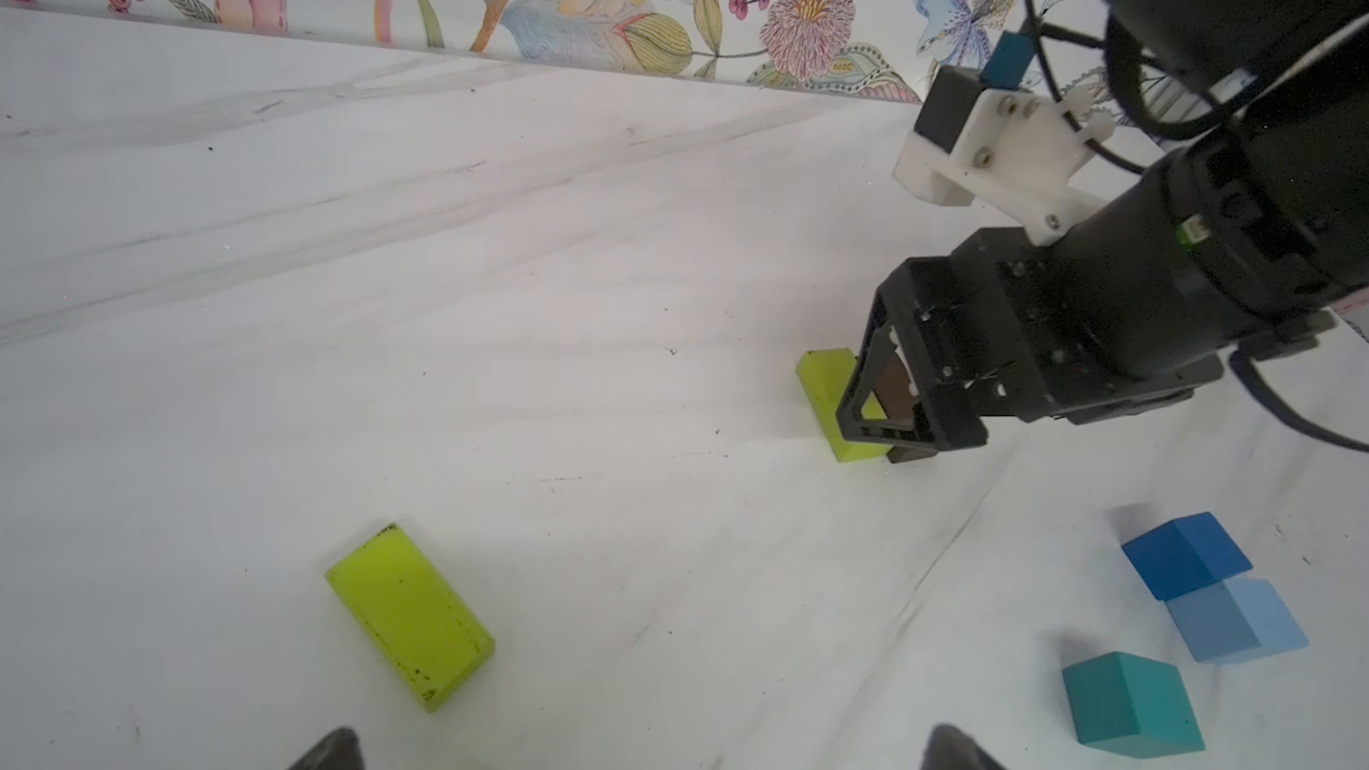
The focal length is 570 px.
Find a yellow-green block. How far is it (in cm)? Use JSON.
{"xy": [391, 587], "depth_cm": 21.1}
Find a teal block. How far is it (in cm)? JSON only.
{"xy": [1130, 703], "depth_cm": 22.9}
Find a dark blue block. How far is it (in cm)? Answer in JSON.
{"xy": [1187, 555], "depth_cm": 28.1}
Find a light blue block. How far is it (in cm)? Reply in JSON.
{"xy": [1232, 618], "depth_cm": 26.7}
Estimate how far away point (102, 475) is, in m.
0.22
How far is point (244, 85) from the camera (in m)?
0.37
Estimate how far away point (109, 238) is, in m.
0.28
